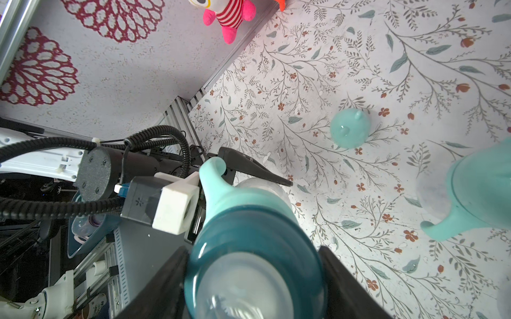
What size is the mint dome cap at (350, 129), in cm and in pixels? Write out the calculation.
Physical span ≈ 6.8 cm
Edge pixels: (347, 108), (353, 148)
Span in pixels = √((353 - 347)² + (148 - 108)²) = 40 px
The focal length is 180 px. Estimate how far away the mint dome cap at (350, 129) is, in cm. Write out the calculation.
Depth = focal length · physical span / span in pixels = 180 · 6.8 / 40 = 30.6 cm
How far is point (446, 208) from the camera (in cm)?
26.5
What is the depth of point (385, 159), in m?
0.32
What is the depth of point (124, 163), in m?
0.19
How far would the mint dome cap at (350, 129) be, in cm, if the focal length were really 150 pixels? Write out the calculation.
Depth = focal length · physical span / span in pixels = 150 · 6.8 / 40 = 25.5 cm
